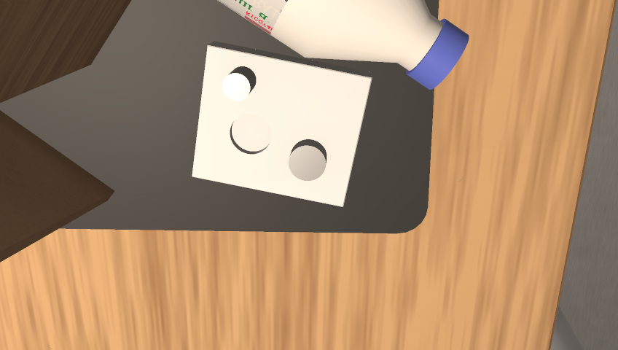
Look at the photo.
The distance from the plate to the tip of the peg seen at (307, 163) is 11 mm.
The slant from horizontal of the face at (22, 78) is 90°.
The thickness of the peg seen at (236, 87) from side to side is 14 mm.
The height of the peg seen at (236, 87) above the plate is 18 mm.
